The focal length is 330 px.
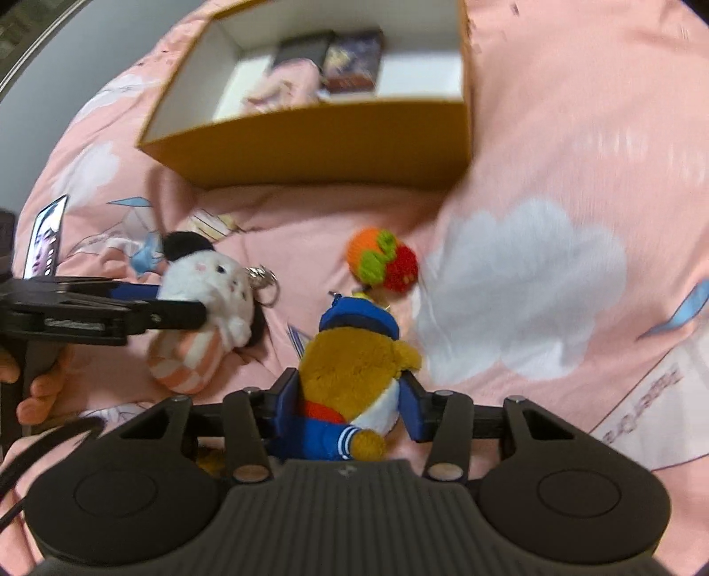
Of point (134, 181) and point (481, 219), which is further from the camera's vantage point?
point (134, 181)

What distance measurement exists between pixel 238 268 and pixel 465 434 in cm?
21.6

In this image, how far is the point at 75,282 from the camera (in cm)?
19.3

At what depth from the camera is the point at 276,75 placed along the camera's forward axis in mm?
284

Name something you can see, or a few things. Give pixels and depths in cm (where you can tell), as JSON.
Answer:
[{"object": "phone", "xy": [47, 237]}, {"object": "brown plush", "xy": [355, 368], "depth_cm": 13.0}, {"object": "knitted charm", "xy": [383, 262], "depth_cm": 23.1}, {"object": "metal clasp", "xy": [265, 284], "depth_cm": 28.7}]

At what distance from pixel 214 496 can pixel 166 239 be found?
229 millimetres

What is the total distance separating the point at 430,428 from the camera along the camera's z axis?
0.092m

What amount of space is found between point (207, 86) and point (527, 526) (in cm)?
44.9

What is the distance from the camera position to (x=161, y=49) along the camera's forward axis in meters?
0.487

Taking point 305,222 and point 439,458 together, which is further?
point 305,222

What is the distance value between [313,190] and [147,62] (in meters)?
0.597

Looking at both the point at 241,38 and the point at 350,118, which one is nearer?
the point at 350,118

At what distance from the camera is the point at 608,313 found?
0.368ft

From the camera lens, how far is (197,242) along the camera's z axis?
234mm

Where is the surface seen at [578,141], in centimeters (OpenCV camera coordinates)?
(12.8, -8.8, 13.7)

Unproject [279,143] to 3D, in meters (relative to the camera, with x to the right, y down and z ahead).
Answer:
(-0.053, -0.119, 0.232)

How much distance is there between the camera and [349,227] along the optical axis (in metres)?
0.269

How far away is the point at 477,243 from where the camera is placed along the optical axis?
18.1 centimetres
